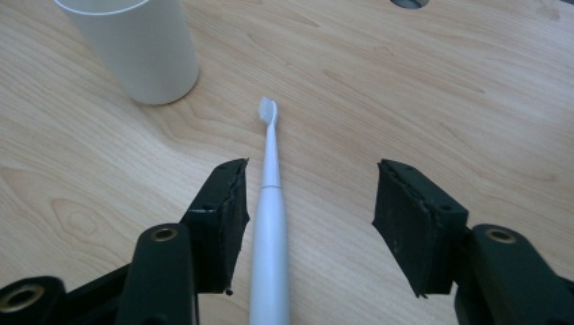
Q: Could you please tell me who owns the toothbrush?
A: I'm afraid I can't tell from the photo who owns it.
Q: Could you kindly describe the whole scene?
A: A light wood-grain surface fills the view, with a pale toothbrush lying on it, its bristled head pointing away from the camera. A plain, pale cup stands at the upper left, and part of a dark round shape is visible at the top edge. Two black gripper fingers reach in from the lower left and lower right.
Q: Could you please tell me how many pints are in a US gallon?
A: Eight pints.
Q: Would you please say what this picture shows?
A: It shows an electric-style toothbrush lying on a light wood-grain surface between two black gripper fingers, with a pale cup nearby.
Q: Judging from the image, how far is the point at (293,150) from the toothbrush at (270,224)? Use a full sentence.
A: The 3D distance between the point at (293,150) and the toothbrush at (270,224) comes to 7.1 centimetres.
